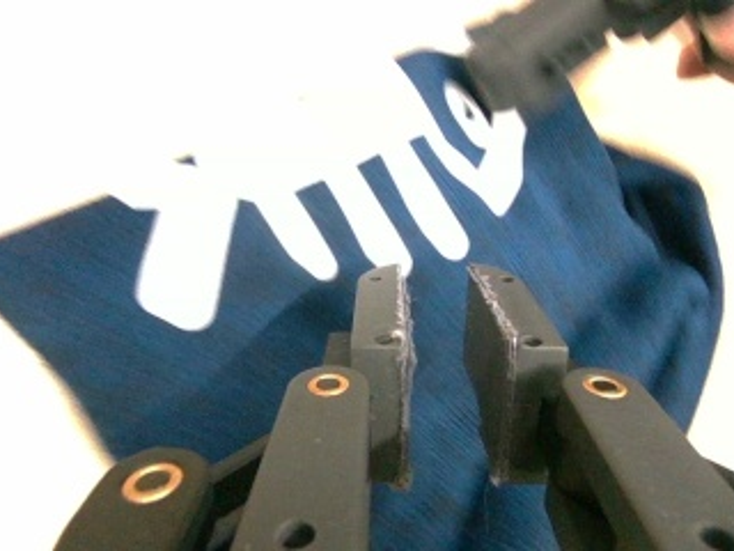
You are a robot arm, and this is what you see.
**Question:** What's the spatial distance between the point at [482, 329] and the point at [53, 111]?
A. 0.559m
B. 0.153m
C. 1.068m
D. 0.293m
**Answer:** B

**Question:** How far from the camera would you say the point at [303, 393] is?
A. 0.141m
B. 0.069m
C. 0.034m
**Answer:** B

**Question:** What's the depth of the point at [482, 329] in this frame?
A. 0.090m
B. 0.170m
C. 0.324m
D. 0.047m
**Answer:** A

**Question:** Please tell me the depth of the point at [214, 56] as seen from the camera.
A. 0.730m
B. 1.437m
C. 0.189m
D. 0.371m
**Answer:** C

**Question:** Which has more distance from the camera: the point at [53, 111] or the point at [152, 354]?
A. the point at [152, 354]
B. the point at [53, 111]
**Answer:** B

**Question:** How far from the camera would you say the point at [725, 129] is?
A. 0.800m
B. 0.477m
C. 0.284m
D. 0.169m
**Answer:** C

